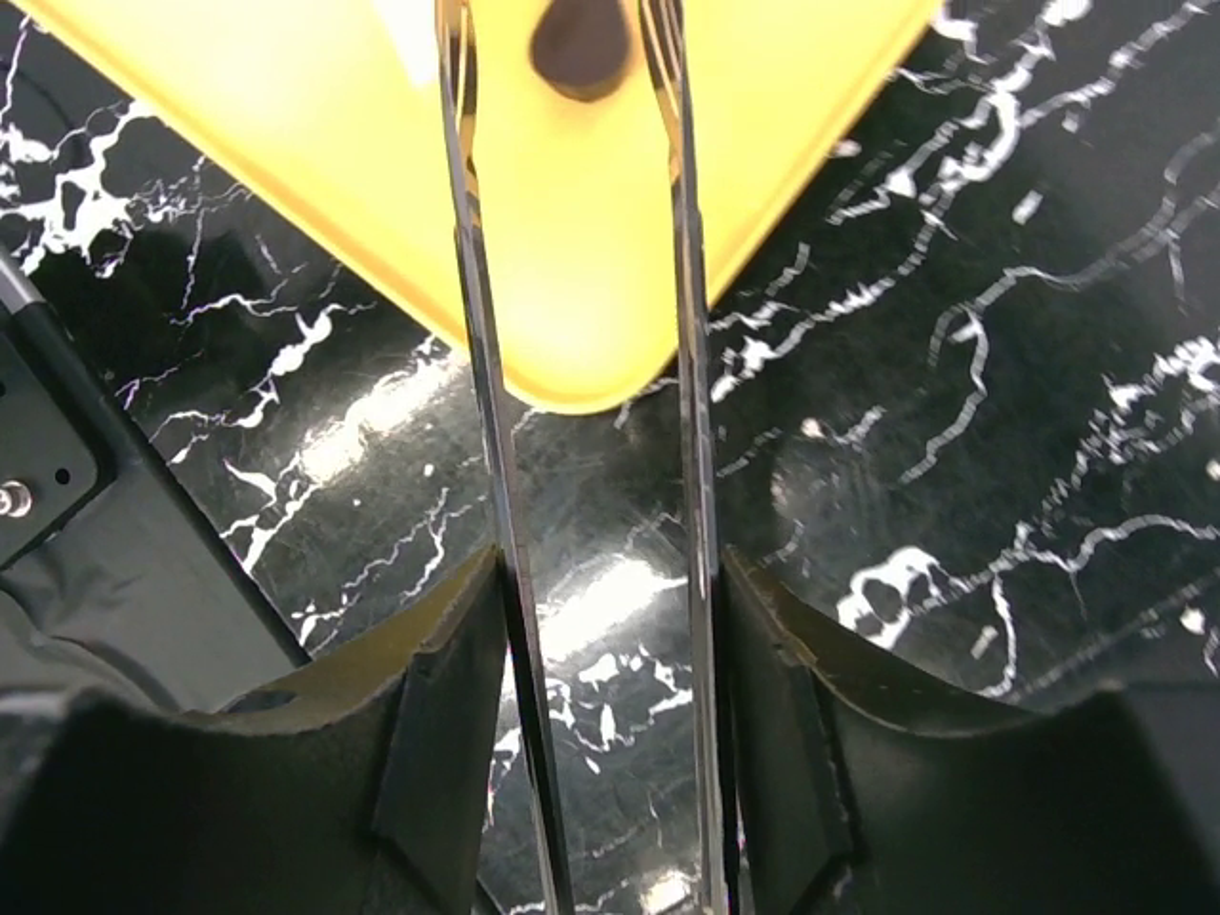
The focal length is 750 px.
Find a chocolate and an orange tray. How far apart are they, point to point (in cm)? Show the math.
Chocolate: at (582, 46), depth ≈ 22.3 cm
Orange tray: at (294, 90), depth ≈ 25.5 cm
Gap across the image ≈ 10.1 cm
Depth gap = 25.5 − 22.3 = 3.2 cm
Straight-line distance = √(gap across the image² + depth gap²) = √(10.1² + 3.2²) = 10.6 cm
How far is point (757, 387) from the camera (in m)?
0.25
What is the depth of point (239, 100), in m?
0.26
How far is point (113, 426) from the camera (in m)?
0.28
